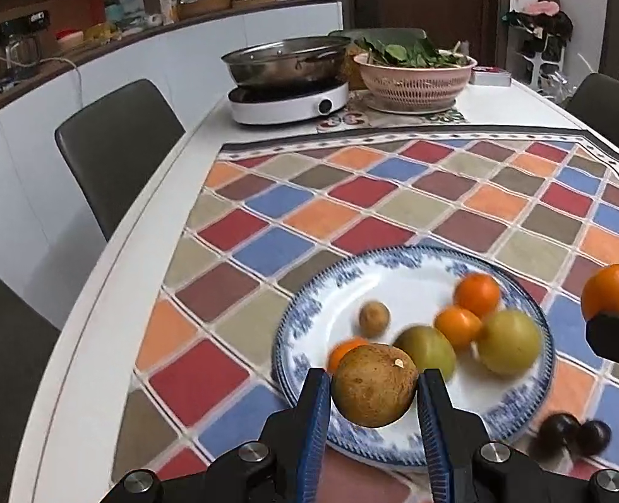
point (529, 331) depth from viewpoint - 23.2 centimeters
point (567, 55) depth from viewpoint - 157.8 centimeters
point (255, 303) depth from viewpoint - 35.6 centimeters
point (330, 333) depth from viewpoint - 30.8 centimeters
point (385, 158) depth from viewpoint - 56.4 centimeters
